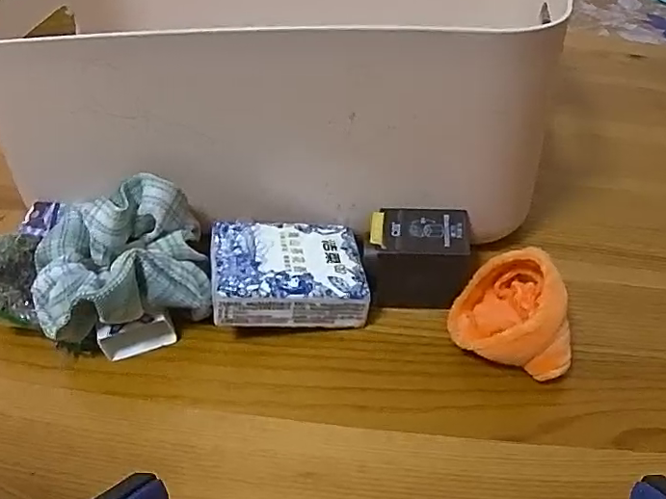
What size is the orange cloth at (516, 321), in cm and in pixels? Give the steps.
Physical span ≈ 4.9 cm
Edge pixels: (499, 363), (545, 253)
Span in the image = √((545 - 499)² + (363 - 253)²) = 119 px
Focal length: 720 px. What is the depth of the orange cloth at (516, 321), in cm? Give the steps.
Distance = focal length × physical span / span in the image = 720 × 4.9 / 119 = 29.6 cm
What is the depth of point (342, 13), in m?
0.443
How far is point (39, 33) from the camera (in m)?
0.363
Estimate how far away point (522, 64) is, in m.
0.273
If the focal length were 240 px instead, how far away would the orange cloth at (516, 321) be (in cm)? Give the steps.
Distance = focal length × physical span / span in the image = 240 × 4.9 / 119 = 9.9 cm
